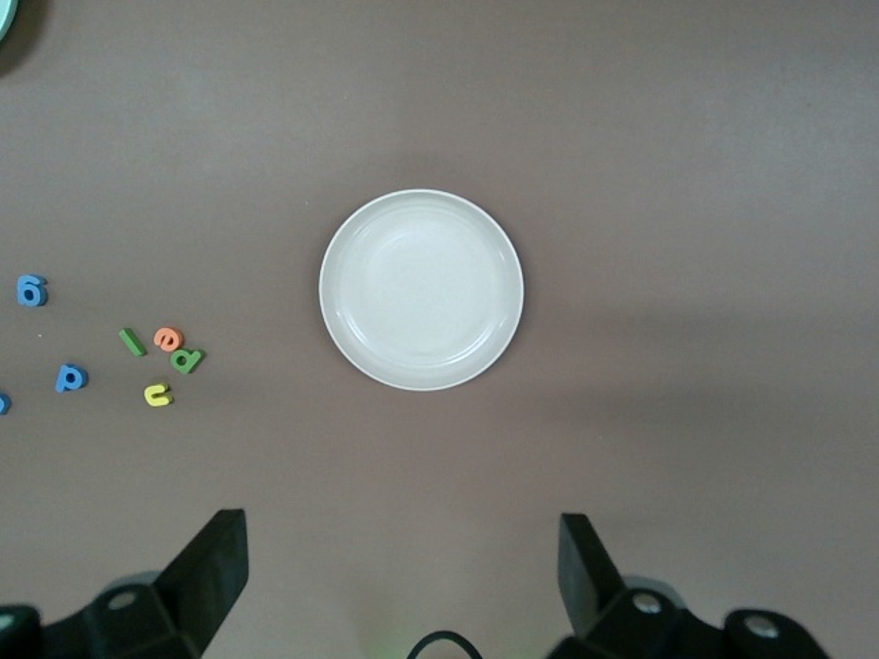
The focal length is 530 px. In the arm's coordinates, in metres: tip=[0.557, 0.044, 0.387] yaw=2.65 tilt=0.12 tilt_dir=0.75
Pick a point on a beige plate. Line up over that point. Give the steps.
Beige plate: at (422, 290)
Where the gripper would land: (442, 304)
Error right in the picture ≈ -0.021 m
Error up in the picture ≈ 0.015 m
Picture right, in the arm's axes = (cos(yaw), sin(yaw)) = (cos(2.65), sin(2.65)) = (-0.882, 0.472)
Picture up, in the arm's axes = (-sin(yaw), cos(yaw)) = (-0.472, -0.882)
Move = error right * picture right + error up * picture up = -0.021 * (-0.882, 0.472) + 0.015 * (-0.472, -0.882) = (0.011, -0.023) m
Goal = tip + move = (0.557, 0.044) + (0.011, -0.023) = (0.568, 0.021) m
Distance to move = sqrt(0.011^2 + (-0.023)^2) = 0.025 m
Lined up to begin with (within 0.02 m)? 0.025 >= 0.02, so no
